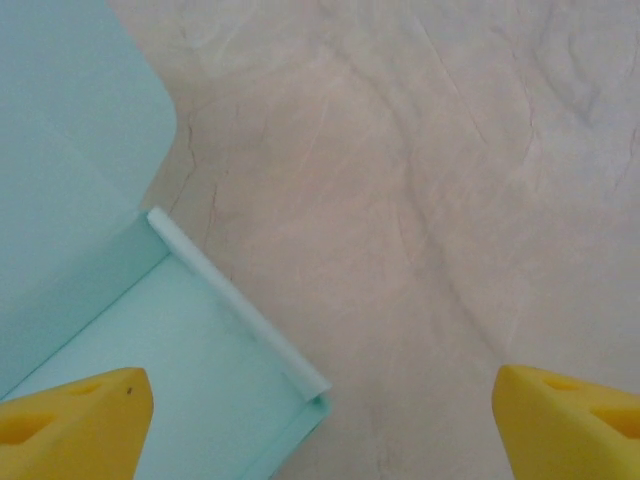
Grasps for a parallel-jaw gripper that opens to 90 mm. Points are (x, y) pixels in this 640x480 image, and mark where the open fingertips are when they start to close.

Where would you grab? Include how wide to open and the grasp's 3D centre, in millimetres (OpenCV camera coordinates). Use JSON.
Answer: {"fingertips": [[225, 339], [274, 292]], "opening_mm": 29, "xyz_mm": [-29, 33, 176]}

